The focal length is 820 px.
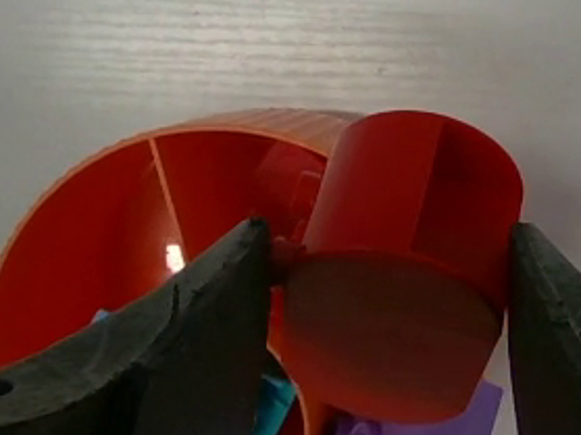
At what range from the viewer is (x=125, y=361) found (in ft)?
0.30

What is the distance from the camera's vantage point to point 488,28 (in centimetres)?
29.6

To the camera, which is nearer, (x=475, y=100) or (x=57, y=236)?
(x=57, y=236)

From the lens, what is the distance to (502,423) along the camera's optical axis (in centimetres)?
31.8

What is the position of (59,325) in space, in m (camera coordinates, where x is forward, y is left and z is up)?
(0.290, 0.075, -0.035)

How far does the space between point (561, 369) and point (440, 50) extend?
0.763 ft

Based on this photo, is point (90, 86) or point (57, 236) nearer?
point (57, 236)

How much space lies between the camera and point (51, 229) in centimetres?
25.9

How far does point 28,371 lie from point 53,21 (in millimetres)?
277

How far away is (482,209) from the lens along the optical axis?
0.466 feet

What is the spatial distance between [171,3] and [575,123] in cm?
16.4

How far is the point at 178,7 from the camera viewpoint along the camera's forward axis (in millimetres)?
327

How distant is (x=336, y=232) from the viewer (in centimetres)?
13.9

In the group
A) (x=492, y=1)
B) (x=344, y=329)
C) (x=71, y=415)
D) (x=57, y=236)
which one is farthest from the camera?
(x=492, y=1)

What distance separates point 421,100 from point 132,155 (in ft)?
0.38

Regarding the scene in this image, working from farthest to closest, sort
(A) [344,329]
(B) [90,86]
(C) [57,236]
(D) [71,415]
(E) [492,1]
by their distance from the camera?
1. (B) [90,86]
2. (E) [492,1]
3. (C) [57,236]
4. (A) [344,329]
5. (D) [71,415]

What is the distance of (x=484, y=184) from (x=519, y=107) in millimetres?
165

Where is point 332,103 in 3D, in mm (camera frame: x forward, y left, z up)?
(317, -16, 44)

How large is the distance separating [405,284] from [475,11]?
0.619 feet

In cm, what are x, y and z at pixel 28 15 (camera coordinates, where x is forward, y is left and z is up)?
(34.5, 10.5, 8.2)

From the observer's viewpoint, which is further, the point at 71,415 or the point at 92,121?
the point at 92,121

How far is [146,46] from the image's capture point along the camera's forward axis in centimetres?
33.3

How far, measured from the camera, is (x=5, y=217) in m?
0.36
